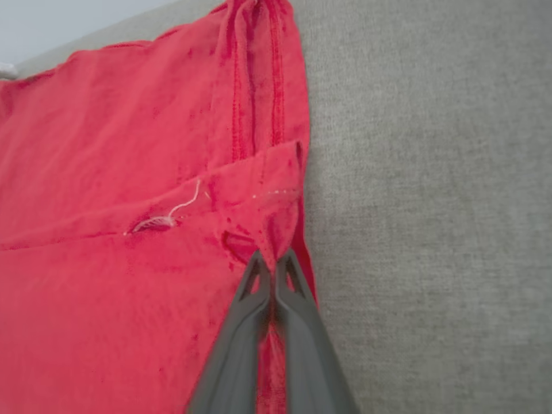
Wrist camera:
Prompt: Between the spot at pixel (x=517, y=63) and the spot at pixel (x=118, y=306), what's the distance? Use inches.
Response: 8 in

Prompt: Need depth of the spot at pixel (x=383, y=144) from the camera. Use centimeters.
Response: 12 cm

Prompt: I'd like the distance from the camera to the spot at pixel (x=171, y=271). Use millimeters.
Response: 136 mm

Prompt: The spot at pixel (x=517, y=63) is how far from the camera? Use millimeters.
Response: 114 mm

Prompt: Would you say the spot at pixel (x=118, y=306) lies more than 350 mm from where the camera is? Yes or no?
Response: no

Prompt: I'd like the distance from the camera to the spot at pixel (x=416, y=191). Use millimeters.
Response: 111 mm

